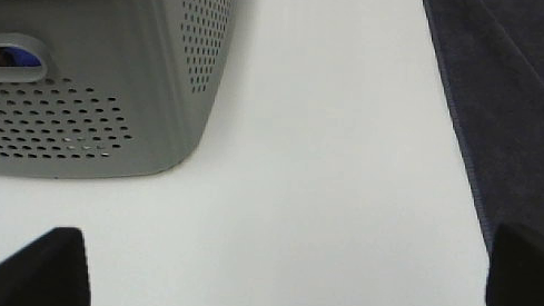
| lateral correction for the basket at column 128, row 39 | left |
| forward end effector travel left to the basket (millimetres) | 202 |
